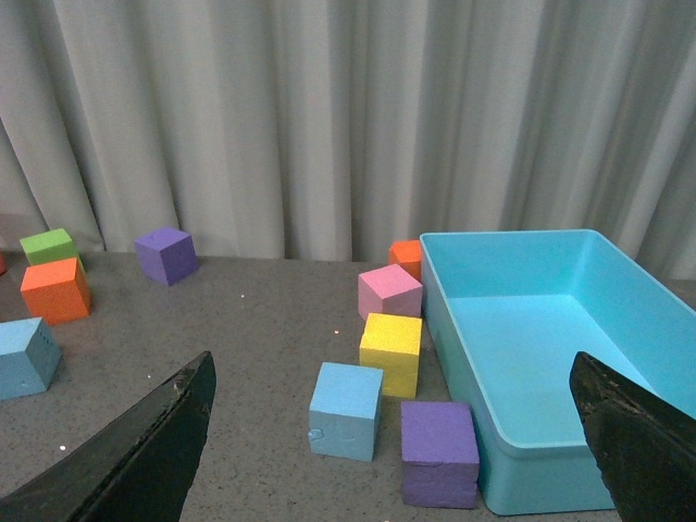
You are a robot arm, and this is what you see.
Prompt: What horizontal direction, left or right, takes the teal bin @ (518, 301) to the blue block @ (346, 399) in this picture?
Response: left

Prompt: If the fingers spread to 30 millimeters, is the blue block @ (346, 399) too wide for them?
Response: yes

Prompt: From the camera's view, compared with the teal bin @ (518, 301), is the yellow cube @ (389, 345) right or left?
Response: left

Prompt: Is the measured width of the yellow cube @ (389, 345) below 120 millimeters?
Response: yes

